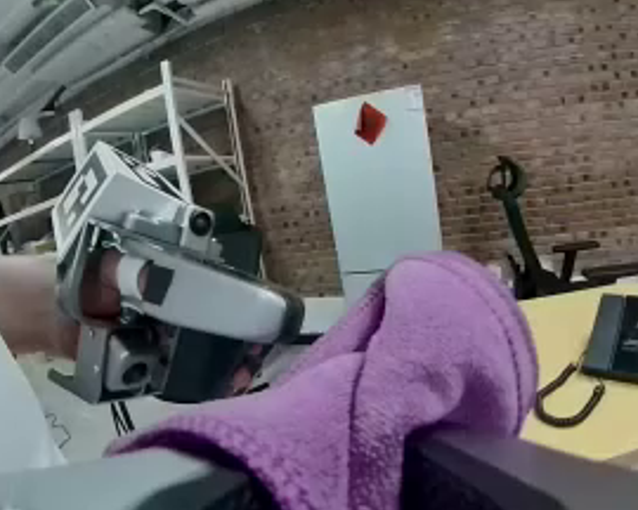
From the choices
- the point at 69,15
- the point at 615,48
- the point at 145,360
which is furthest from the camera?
the point at 69,15

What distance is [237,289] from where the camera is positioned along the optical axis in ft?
0.53

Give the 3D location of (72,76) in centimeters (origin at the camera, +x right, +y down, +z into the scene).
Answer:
(-217.9, -151.9, 263.7)

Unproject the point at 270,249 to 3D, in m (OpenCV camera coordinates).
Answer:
(-0.340, -0.041, 2.510)

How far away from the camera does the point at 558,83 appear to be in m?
1.61

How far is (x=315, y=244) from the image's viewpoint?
237.7cm

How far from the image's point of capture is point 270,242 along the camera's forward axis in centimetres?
249.5

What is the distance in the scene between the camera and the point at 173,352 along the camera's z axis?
0.20 m

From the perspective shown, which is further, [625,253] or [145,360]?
[625,253]

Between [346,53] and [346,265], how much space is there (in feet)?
4.35

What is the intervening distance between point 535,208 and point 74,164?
387.7cm

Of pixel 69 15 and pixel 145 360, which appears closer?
pixel 145 360

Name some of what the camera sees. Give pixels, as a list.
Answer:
- cloth (383, 404)

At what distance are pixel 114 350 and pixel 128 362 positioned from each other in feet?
0.04

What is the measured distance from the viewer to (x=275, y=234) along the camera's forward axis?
2466mm

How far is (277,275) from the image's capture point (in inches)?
99.88

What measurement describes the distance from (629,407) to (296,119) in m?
2.21

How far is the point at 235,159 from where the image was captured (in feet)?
7.65
